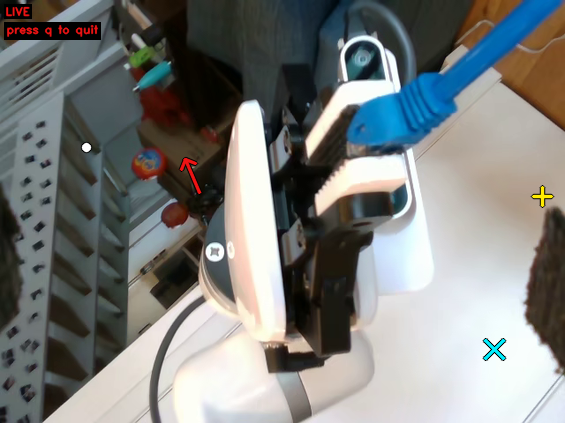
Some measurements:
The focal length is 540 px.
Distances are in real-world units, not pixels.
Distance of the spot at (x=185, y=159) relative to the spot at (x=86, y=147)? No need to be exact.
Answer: ~88 centimeters
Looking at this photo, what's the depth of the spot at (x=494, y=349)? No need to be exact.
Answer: ~156 centimeters
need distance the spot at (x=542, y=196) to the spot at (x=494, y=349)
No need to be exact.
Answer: ~56 centimeters
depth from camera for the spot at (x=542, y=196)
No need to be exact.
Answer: ~180 centimeters
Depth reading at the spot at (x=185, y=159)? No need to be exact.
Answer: ~329 centimeters
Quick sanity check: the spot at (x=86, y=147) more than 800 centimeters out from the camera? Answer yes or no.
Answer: no
